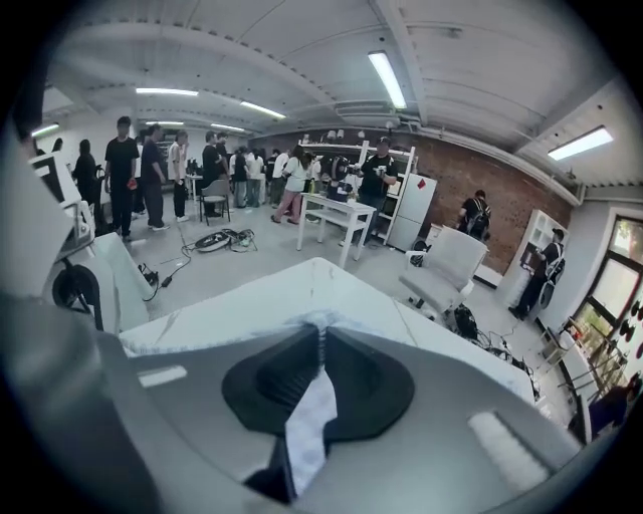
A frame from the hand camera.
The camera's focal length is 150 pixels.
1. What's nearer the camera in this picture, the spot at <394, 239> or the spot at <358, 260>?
spot at <358, 260>
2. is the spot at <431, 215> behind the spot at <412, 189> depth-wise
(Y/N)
Y.
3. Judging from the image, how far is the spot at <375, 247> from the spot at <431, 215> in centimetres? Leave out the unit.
156
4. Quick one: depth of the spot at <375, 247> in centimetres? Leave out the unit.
282
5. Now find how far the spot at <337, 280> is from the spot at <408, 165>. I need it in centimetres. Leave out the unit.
298
